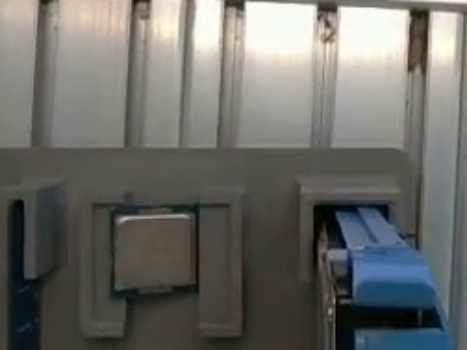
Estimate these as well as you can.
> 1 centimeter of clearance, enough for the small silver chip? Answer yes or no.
No.
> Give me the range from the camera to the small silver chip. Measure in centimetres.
I'd say 29.6 centimeters.
